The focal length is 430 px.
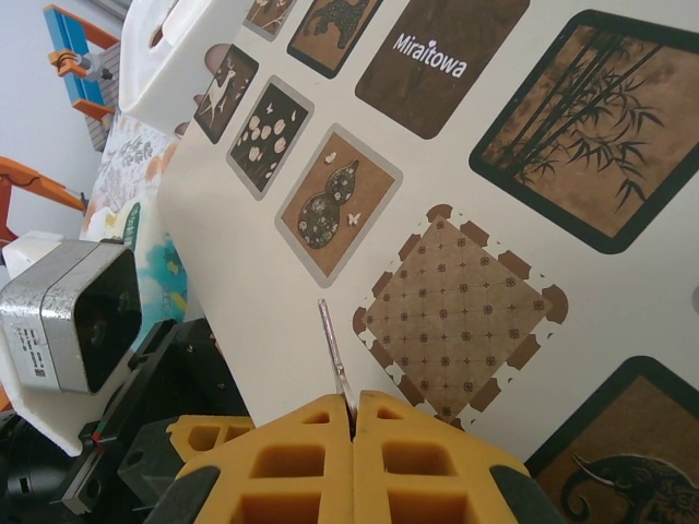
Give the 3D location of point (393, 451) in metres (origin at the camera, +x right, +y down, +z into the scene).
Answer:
(0.007, 0.032, 0.073)

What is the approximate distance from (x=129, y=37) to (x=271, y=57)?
0.659 feet

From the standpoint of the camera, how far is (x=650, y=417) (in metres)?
0.066

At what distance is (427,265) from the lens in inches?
3.90

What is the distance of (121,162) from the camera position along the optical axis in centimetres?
52.8

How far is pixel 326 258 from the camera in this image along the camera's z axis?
12.2 centimetres

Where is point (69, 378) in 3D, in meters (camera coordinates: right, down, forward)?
(-0.090, 0.038, 0.137)

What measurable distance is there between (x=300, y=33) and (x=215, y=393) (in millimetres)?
164

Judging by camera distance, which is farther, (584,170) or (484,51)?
(484,51)

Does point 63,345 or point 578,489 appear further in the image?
point 63,345

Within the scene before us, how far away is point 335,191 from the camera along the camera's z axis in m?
0.125

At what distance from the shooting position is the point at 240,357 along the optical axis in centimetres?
14.1

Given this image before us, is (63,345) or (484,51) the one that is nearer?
(484,51)

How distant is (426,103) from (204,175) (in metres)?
0.112

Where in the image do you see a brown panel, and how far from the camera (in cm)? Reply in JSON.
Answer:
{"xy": [437, 49], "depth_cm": 11.2}

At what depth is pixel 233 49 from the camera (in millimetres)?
196

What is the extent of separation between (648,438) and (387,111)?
3.68 inches

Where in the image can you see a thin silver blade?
[333, 349]

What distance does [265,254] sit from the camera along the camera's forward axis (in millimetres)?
142
